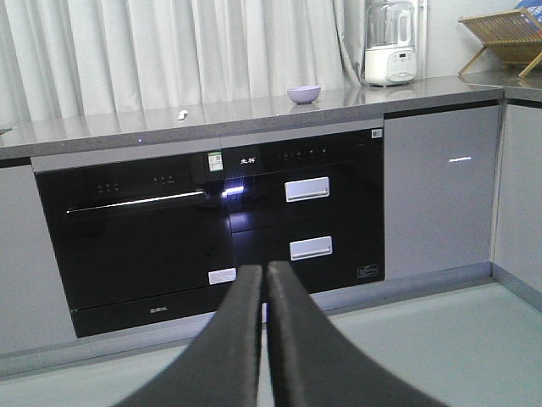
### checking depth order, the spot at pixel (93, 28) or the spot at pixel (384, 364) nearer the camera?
the spot at pixel (384, 364)

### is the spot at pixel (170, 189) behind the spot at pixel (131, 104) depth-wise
no

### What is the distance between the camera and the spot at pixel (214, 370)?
~0.07 m

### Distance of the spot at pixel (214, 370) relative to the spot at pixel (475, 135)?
~1.71 m

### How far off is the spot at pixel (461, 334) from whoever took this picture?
~1.51 m

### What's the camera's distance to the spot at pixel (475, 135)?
~1.57 m

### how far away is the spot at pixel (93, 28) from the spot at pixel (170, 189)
~0.89 m

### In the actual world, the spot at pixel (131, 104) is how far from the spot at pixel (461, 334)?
~1.63 m

